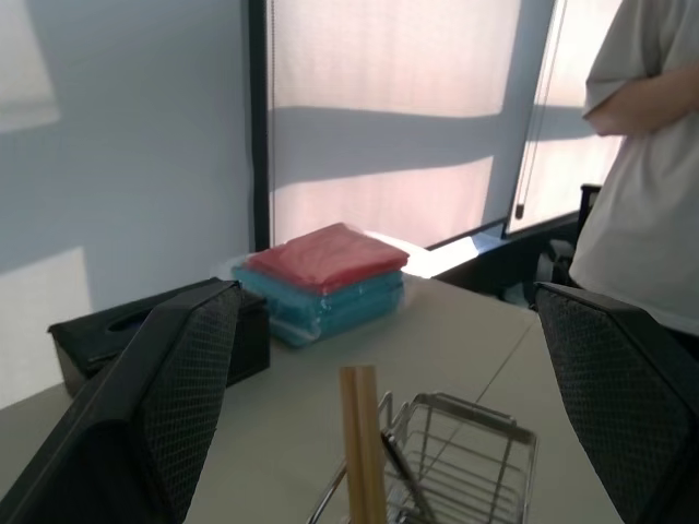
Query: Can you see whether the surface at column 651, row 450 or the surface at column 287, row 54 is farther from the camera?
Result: surface at column 287, row 54
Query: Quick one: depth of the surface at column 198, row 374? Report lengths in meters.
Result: 0.075
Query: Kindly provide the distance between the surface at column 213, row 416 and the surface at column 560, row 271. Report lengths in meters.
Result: 1.220
